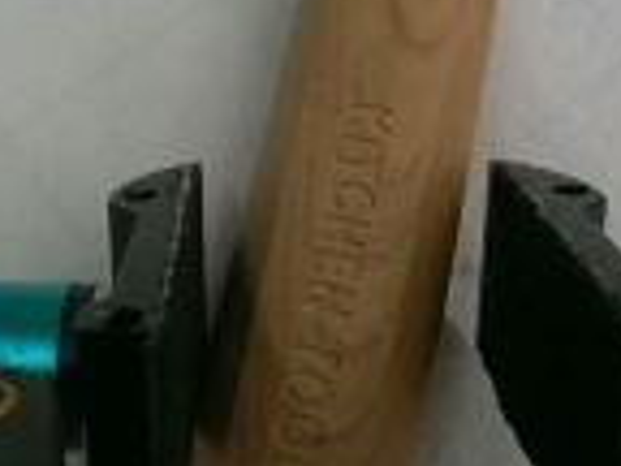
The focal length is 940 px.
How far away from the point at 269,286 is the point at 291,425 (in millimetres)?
13

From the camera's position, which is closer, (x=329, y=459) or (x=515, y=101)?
(x=329, y=459)

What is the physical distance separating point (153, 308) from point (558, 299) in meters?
0.034

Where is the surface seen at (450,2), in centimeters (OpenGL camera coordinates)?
(1.5, 2.4, -9.9)

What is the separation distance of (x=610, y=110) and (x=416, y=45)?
1.33 inches

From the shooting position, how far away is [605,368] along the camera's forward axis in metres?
0.071

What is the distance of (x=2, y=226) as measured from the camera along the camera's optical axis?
109 mm

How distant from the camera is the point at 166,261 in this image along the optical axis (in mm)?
74

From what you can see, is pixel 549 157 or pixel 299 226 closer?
pixel 299 226

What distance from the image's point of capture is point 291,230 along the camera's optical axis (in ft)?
0.304

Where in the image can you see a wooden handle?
(373,122)

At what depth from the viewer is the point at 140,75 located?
0.115 meters

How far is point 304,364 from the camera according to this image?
0.085 m

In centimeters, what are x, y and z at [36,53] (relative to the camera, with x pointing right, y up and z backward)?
(-3.4, 2.2, -11.5)

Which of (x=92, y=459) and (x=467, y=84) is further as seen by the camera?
(x=467, y=84)

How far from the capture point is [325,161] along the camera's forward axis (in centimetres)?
9.4

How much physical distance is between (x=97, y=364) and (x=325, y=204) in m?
0.035

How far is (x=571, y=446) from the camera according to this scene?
76mm
